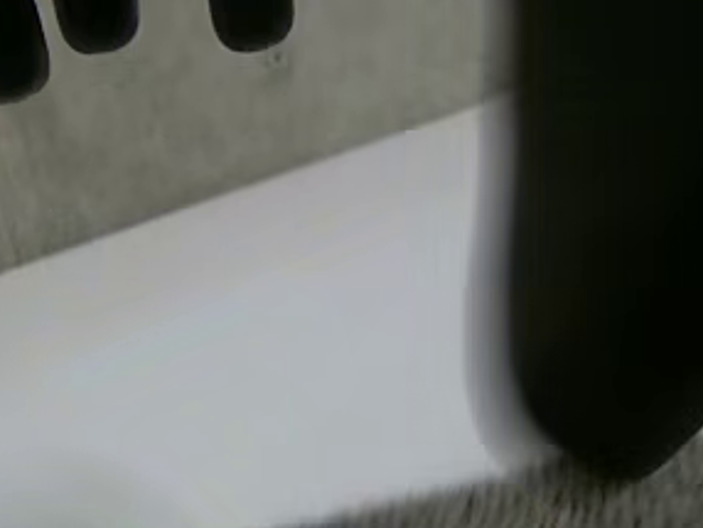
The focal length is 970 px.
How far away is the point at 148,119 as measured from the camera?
593 mm

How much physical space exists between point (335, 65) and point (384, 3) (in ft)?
0.202

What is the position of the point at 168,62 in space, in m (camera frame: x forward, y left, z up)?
(0.596, 0.115, 0.127)

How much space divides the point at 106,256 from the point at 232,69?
0.535 ft

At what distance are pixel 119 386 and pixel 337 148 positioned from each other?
0.329 metres

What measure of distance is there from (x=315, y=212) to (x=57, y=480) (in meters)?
0.272

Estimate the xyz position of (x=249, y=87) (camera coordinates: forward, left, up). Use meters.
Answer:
(0.634, 0.068, 0.117)

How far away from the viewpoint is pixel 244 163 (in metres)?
0.639

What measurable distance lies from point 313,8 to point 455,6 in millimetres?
130

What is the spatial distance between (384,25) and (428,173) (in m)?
0.135

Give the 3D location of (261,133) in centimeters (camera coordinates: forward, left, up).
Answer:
(64.4, 6.1, 8.7)

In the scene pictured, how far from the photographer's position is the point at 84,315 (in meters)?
0.467

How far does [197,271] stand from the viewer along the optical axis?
1.651ft

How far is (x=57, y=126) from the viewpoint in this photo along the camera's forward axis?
0.558m

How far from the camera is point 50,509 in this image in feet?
1.058

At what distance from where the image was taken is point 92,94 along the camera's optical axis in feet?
1.864

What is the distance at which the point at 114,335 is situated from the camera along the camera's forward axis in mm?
442

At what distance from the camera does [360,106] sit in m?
0.691
